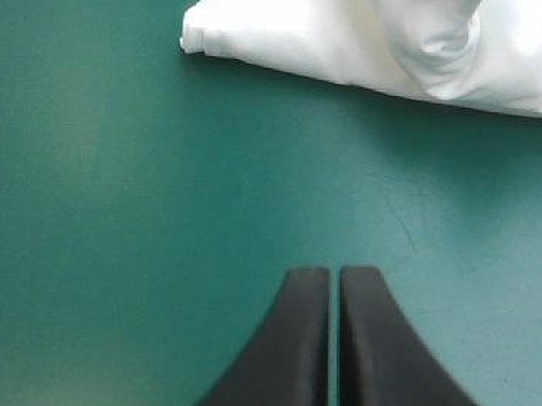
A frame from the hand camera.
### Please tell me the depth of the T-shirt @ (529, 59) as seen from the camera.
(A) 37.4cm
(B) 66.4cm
A

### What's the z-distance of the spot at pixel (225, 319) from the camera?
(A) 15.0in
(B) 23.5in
A

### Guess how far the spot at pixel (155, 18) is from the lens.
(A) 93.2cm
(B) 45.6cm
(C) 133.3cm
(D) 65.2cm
B

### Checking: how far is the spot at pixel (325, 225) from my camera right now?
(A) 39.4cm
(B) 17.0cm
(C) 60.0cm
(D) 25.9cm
A

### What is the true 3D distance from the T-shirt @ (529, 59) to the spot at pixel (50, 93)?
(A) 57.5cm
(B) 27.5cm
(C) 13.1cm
B

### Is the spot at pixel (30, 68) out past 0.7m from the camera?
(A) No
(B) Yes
A

